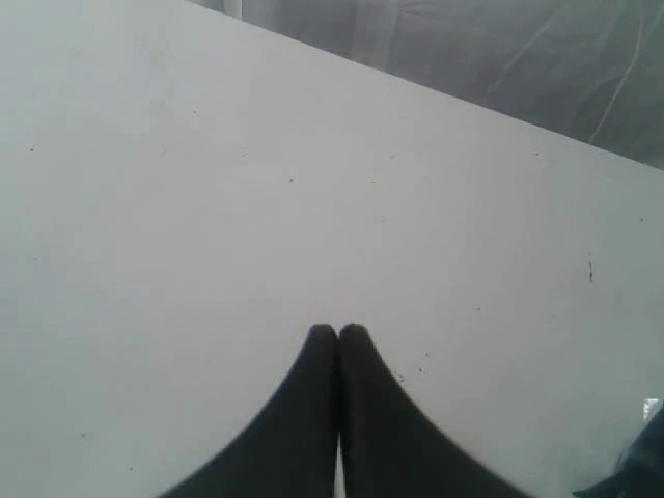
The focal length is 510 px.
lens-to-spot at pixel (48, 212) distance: 38 cm
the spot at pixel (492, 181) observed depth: 52 cm
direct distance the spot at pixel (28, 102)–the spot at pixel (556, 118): 65 cm
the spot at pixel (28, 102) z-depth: 48 cm
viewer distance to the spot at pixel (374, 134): 55 cm
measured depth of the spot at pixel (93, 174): 42 cm
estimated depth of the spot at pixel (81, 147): 44 cm
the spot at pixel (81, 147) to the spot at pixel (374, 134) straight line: 29 cm
